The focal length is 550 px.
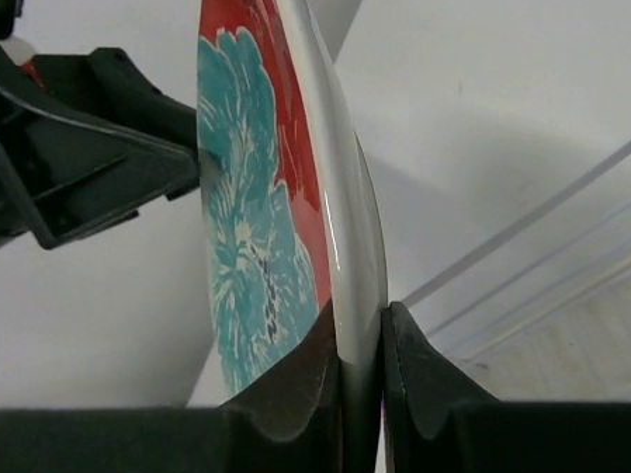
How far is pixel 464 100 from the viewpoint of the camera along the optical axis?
51.9cm

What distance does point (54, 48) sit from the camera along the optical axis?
629 mm

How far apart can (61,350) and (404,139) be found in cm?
53.1

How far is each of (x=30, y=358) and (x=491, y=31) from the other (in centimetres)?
68.1

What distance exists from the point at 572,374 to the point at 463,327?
0.360ft

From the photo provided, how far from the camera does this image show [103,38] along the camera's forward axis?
25.46 inches

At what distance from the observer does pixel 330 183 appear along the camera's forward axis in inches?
4.44

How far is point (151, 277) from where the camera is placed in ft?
2.574

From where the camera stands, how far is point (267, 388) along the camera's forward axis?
8.7 cm

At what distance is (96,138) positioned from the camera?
25.6cm

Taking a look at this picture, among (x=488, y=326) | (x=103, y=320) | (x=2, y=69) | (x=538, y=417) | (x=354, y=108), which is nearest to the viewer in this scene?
(x=538, y=417)

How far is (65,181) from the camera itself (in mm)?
264

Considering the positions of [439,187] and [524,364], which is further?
[439,187]

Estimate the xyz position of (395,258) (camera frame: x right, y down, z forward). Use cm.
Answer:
(8.0, 2.2, 54.3)

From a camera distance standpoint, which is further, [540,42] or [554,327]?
[540,42]

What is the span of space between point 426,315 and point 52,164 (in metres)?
0.335

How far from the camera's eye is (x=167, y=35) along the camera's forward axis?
26.61 inches

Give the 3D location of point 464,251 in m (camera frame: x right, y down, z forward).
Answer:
(0.131, 0.014, 0.476)

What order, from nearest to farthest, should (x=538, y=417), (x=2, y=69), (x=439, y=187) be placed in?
(x=538, y=417) → (x=2, y=69) → (x=439, y=187)

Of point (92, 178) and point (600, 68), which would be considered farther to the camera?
point (600, 68)

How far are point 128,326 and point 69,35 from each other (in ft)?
1.260

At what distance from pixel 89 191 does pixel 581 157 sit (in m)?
0.340

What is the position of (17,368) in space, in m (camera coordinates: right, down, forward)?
(-0.378, 0.168, 0.745)
